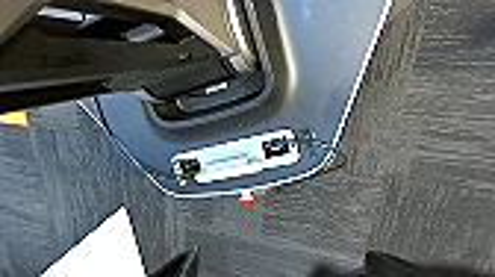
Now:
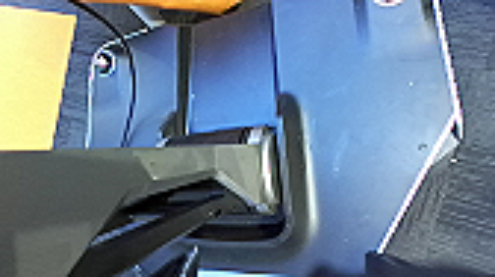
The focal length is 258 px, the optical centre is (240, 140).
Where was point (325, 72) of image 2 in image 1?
out of view
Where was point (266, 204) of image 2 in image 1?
[242, 58]
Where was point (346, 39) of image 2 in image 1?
out of view
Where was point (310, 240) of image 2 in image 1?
[293, 91]
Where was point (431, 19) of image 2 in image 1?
out of view
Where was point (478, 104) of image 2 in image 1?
out of view
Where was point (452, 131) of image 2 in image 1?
out of view
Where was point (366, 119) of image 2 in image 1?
out of view
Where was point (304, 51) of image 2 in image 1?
out of view
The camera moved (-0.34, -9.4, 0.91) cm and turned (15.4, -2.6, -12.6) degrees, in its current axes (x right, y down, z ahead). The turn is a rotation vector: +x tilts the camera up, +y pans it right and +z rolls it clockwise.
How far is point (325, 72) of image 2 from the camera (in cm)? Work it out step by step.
In image 1: out of view, so can't triangulate
Estimated depth ~ 39.5 cm
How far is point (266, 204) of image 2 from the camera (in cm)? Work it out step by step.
In image 1: (242, 58)
Lens distortion: small
Without the rotation = (242, 58) rotated by (-15.4, 2.6, 12.6) degrees = (263, 133)
Shift in y = 133 - 204 = -71 px
Pixels from centre = 133 - 140 = -7 px
Depth = (focal length * move down - pixels from centre * move ahead) / shift = (258 * (-9.4) - (-7) * 0.91) / (-71) = (-2425.2 - (-6.37)) / (-71) = -2418.83 / (-71) = 34.1 cm
